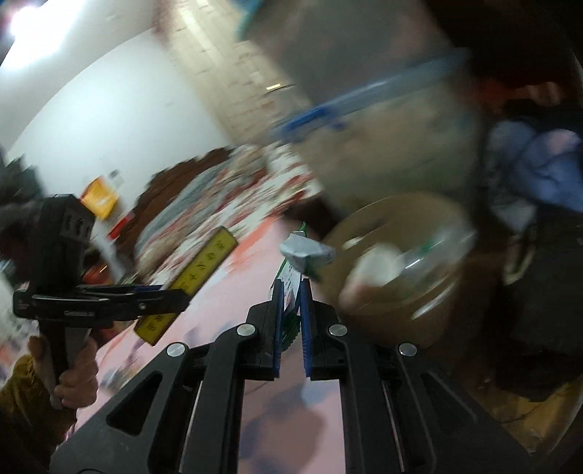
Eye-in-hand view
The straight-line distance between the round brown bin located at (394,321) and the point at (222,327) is 24.2 centimeters.
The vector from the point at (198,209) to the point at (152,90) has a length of 181.5 centimeters.
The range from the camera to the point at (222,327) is 31.1 centimeters.
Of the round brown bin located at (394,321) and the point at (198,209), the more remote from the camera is the point at (198,209).
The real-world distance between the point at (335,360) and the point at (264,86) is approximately 170.7 centimeters.
